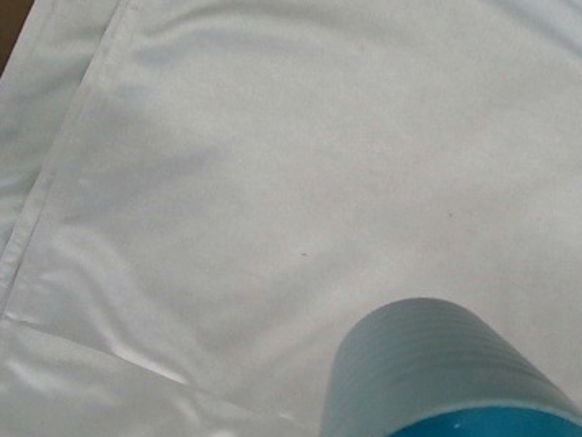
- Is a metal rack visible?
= no
- please estimate depth for the spot at pixel (x=250, y=334)
I need it in meters.
= 0.440
- Next, the distance between the cloth located at (x=368, y=146) and the spot at pixel (x=144, y=131). I need it in meters.
= 0.141
